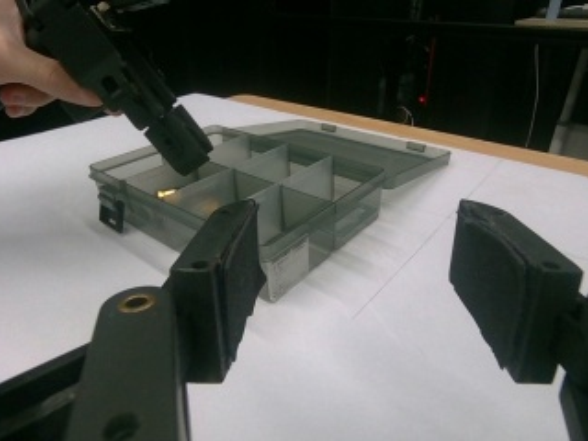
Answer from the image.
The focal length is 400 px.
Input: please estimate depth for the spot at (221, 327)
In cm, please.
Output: Approx. 7.7 cm
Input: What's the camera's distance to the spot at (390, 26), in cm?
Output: Approx. 115.0 cm
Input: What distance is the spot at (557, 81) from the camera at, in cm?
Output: Approx. 142.1 cm
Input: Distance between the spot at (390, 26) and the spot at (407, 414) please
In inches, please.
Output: Approx. 47.3 in
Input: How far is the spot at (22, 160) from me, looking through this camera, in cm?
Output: Approx. 45.2 cm
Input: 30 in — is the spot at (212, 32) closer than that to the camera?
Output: No
